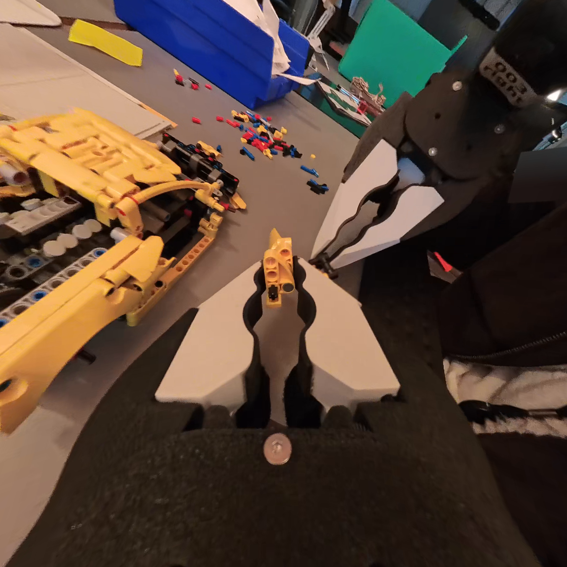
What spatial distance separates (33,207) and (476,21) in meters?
6.65

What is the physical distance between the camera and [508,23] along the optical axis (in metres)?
0.11

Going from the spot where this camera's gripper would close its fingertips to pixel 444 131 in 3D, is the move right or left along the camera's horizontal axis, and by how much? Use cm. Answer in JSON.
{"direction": "right", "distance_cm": 11.0}

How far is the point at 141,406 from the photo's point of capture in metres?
0.06

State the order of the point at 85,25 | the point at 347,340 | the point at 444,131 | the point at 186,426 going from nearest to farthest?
the point at 186,426 → the point at 347,340 → the point at 444,131 → the point at 85,25

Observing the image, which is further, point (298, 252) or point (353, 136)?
point (353, 136)

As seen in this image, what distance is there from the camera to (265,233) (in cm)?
26.0

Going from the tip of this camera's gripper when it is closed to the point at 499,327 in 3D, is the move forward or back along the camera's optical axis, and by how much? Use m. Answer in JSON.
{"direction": "forward", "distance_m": 0.091}

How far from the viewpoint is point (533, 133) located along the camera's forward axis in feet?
2.37

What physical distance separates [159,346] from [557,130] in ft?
14.64

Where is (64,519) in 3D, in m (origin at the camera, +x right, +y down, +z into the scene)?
(-0.040, 0.043, 0.043)

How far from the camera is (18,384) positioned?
8.9 cm

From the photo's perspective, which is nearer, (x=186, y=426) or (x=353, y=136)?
(x=186, y=426)

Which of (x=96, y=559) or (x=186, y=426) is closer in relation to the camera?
(x=96, y=559)

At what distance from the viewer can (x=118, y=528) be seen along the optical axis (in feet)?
0.13

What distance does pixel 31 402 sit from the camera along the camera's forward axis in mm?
93

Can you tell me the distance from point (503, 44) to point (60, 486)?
0.23 m

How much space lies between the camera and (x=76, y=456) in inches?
2.06

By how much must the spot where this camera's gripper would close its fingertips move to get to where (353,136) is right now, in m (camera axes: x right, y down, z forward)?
(0.182, -0.368, 0.467)

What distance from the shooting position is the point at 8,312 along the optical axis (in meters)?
0.10

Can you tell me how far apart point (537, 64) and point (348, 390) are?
0.17 meters

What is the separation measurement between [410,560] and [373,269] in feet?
0.89

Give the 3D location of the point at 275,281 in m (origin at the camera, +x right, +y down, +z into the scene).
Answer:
(-0.004, -0.001, 0.122)

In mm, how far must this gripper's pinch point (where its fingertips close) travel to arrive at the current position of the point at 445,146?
138

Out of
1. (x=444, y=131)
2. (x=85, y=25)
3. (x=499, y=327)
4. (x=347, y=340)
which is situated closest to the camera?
(x=347, y=340)

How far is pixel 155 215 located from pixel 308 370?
16.7 cm

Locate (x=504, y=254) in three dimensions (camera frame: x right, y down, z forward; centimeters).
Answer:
(25.5, -3.3, 27.5)
